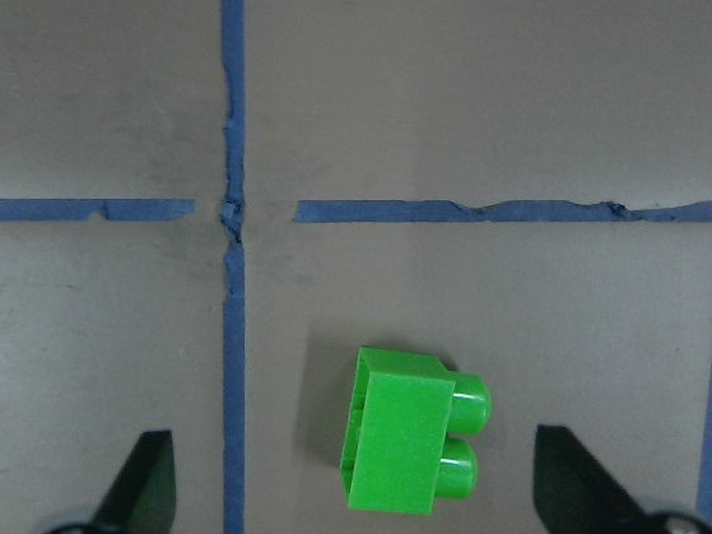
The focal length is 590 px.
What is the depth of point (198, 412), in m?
0.282
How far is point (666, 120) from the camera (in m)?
0.273
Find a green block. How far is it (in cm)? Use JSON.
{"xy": [401, 460], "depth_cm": 25.4}
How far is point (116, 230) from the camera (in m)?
0.268
